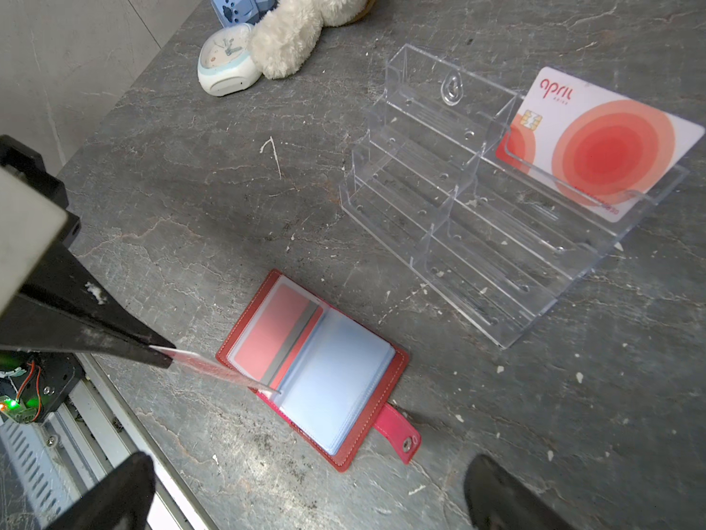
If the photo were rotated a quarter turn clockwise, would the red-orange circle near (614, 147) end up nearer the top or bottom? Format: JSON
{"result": "bottom"}
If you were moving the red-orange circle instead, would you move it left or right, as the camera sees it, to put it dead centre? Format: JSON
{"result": "left"}
